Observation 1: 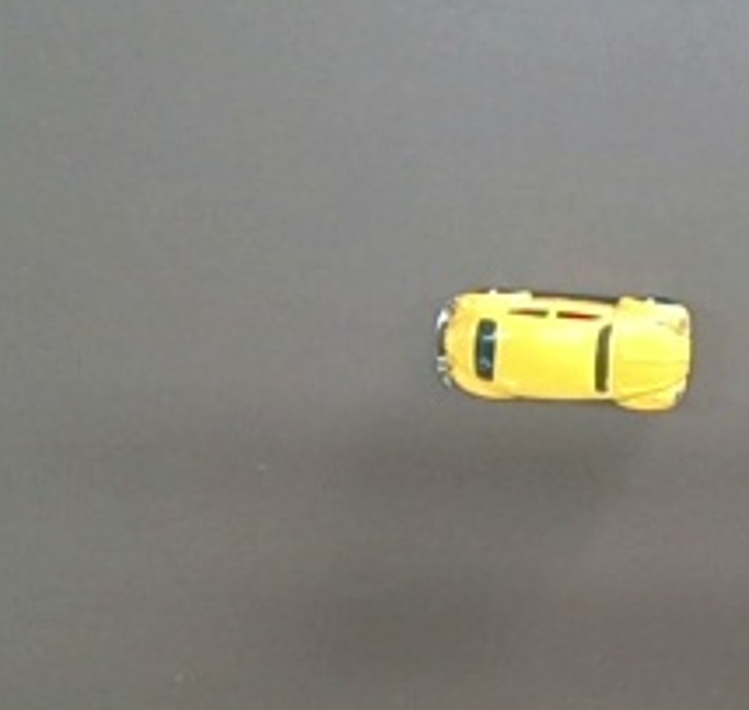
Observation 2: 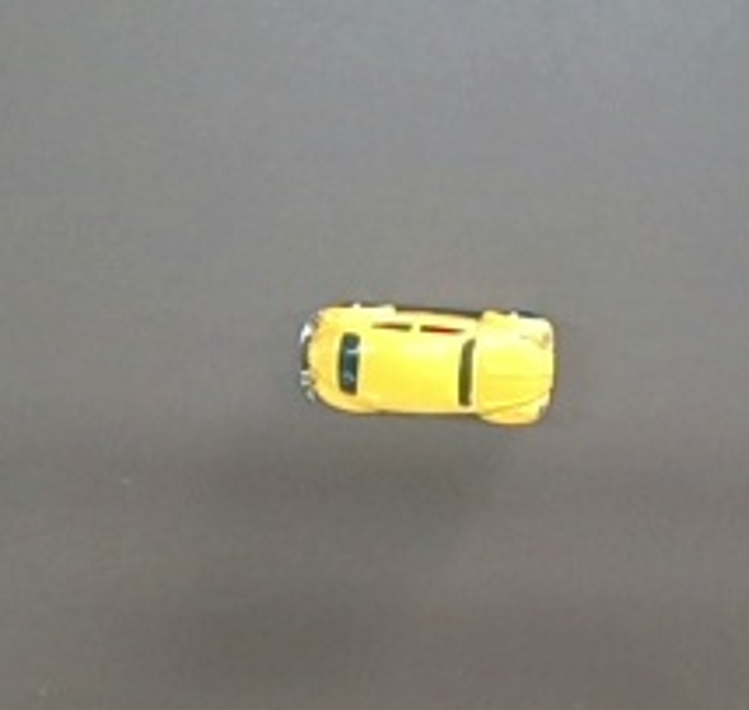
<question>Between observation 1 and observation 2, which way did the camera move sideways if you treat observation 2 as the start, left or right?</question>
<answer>left</answer>
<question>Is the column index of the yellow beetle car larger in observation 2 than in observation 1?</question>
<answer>no</answer>
